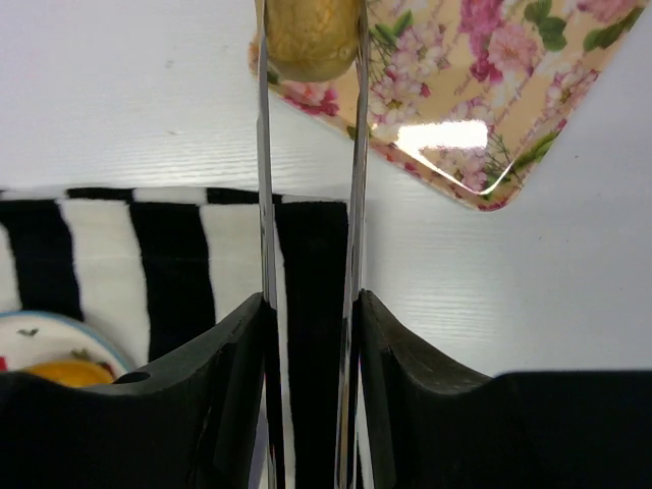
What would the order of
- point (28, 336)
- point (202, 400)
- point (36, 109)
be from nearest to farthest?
point (202, 400) → point (36, 109) → point (28, 336)

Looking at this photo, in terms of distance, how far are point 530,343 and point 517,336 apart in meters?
0.012

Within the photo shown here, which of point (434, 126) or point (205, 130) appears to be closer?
point (434, 126)

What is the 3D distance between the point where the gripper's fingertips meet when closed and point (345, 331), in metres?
0.159

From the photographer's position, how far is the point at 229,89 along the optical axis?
0.966 ft

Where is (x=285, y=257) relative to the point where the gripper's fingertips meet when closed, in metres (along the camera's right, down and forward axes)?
(-0.026, -0.012, 0.153)

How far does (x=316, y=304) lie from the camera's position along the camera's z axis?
306 millimetres

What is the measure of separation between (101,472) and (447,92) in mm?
287

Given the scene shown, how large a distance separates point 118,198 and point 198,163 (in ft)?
0.220

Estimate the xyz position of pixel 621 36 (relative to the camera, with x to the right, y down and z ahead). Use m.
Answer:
(0.188, -0.135, 0.255)

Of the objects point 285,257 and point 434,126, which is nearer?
point 434,126

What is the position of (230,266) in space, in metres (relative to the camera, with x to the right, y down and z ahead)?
(-0.075, 0.015, 0.310)

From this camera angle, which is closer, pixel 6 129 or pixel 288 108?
pixel 288 108

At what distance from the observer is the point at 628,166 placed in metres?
0.275

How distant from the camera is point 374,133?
0.285m

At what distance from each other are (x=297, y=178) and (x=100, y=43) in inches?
7.06

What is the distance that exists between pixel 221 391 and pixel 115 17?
32.1 cm

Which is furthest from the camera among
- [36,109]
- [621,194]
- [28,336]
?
[28,336]

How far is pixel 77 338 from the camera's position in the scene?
13.29 inches

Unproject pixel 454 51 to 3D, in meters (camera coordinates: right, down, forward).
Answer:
(0.086, -0.133, 0.270)

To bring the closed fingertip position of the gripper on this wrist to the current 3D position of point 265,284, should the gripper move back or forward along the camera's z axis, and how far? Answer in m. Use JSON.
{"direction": "forward", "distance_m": 0.135}

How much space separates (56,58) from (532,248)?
384 millimetres

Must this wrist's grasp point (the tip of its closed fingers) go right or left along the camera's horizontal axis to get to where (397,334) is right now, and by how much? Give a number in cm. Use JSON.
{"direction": "right", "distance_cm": 2.2}

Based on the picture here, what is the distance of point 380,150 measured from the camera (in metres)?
0.284

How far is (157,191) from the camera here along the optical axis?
0.307m

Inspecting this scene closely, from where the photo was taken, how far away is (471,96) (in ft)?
0.901

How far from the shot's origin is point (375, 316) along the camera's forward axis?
112 millimetres
